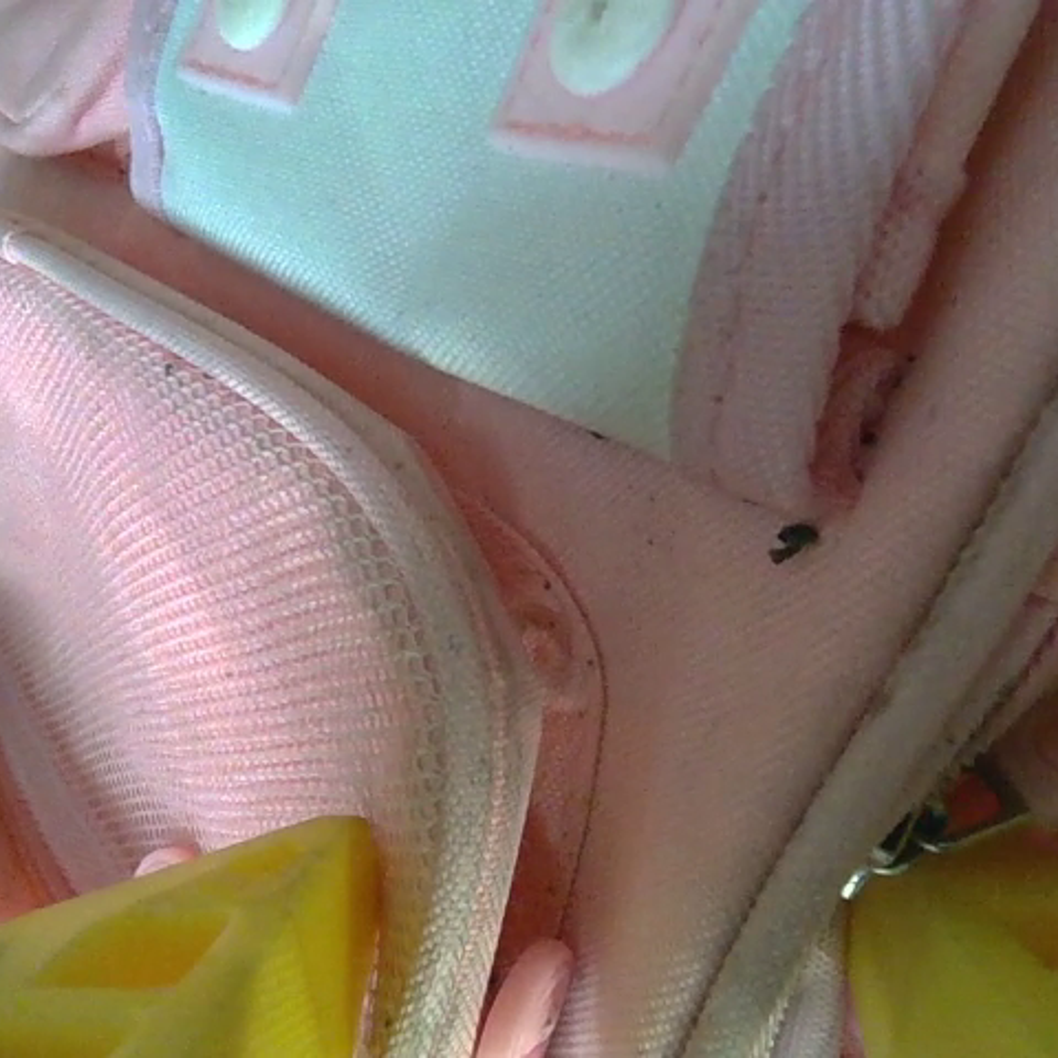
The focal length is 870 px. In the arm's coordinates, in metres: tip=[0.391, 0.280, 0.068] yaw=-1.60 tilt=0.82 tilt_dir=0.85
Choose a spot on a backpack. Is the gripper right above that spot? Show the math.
Backpack: at (605, 664)
Spot straight below the gripper: (600, 859)
Error right in the image ≈ 0.005 m
Error up in the image ≈ 0.021 m
Image right, in the arm's axes = (cos(yaw), sin(yaw)) = (cos(-1.60), sin(-1.60)) = (-0.029, -1.000)
Image up, in the arm's axes = (-sin(yaw), cos(yaw)) = (1.000, -0.029)
Move = error right × image right + error up × image up = 0.005 × (-0.029, -1.000) + 0.021 × (1.000, -0.029) = (0.021, -0.006) m
Target = tip + move = (0.391, 0.280) + (0.021, -0.006) = (0.412, 0.274) m
Length of the move = √(0.021² + (-0.006)²) = 0.022 m
Lined up (within 0.02 m)? 0.022 ≥ 0.02, so no
